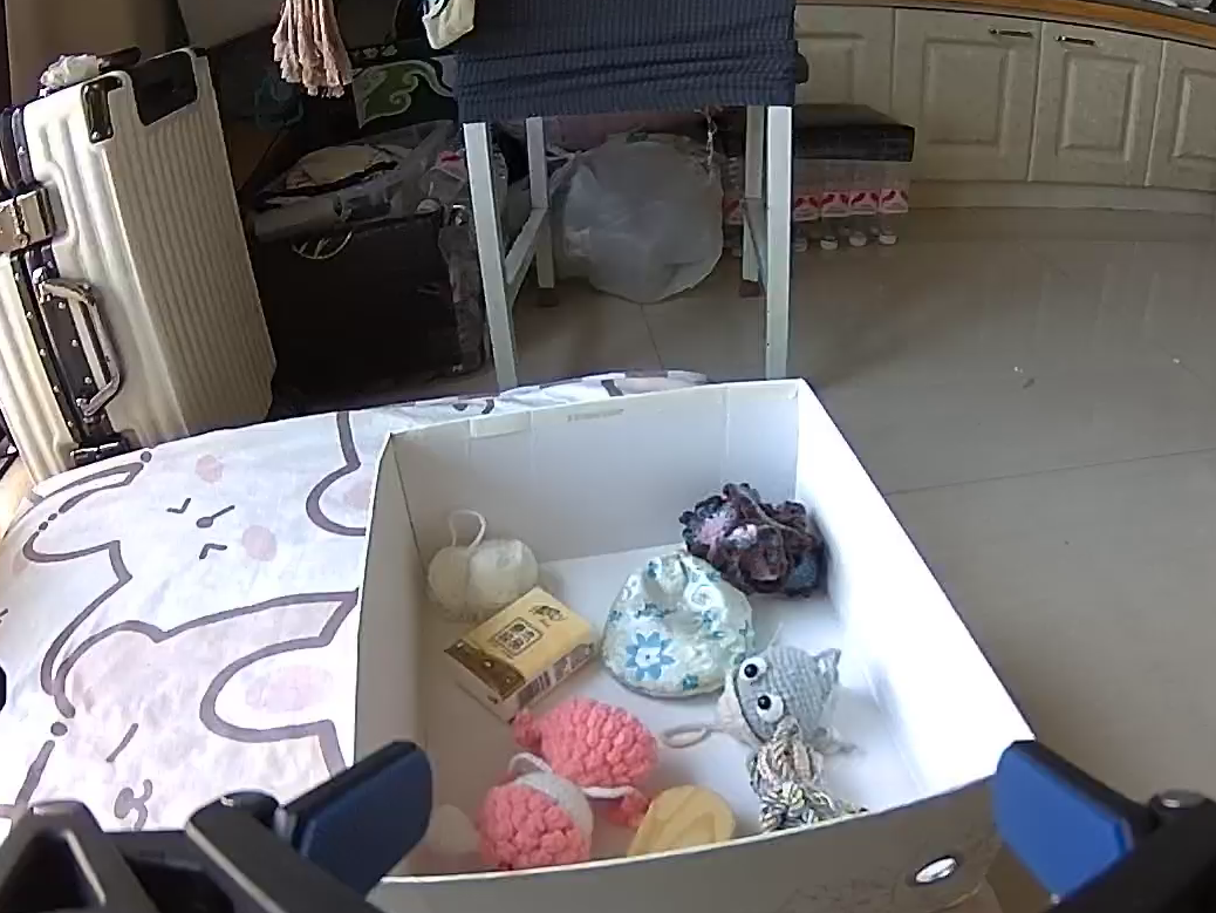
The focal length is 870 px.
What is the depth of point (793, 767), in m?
0.40
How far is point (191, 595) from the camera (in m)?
0.56
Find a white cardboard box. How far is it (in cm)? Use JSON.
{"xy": [583, 422], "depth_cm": 52.9}
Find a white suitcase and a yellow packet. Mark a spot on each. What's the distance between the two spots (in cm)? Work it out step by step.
White suitcase: pixel (106, 236), depth: about 61.2 cm
Yellow packet: pixel (524, 654), depth: about 47.8 cm
Gap across the image: about 56.3 cm
Depth gap = 61.2 - 47.8 = 13.4 cm
Total distance = sqrt(gap across the image^2 + depth gap^2) = sqrt(56.3^2 + 13.4^2) = 57.9 cm
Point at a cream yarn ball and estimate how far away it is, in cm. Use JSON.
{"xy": [483, 572], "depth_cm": 51.1}
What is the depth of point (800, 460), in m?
0.58
